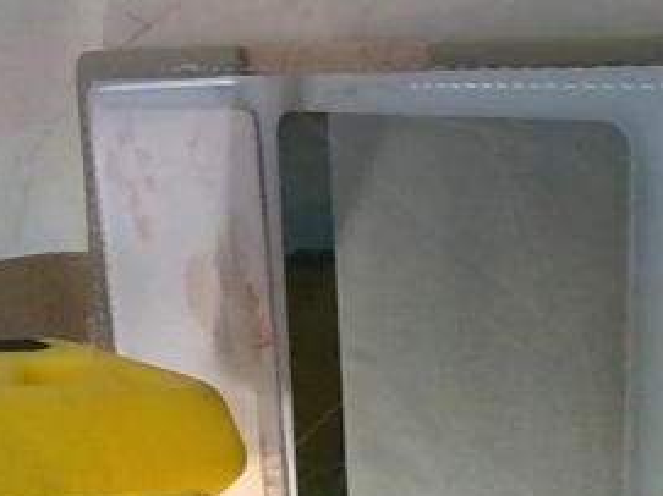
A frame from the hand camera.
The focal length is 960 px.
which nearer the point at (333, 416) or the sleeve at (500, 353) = sleeve at (500, 353)
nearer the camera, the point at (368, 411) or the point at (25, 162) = point at (368, 411)
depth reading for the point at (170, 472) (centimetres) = 14.5
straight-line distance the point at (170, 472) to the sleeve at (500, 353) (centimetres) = 6.0
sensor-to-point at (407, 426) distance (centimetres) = 12.4
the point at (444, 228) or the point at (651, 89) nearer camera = point at (651, 89)
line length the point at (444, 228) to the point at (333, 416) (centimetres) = 3.6
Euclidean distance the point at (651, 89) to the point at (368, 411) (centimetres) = 6.0
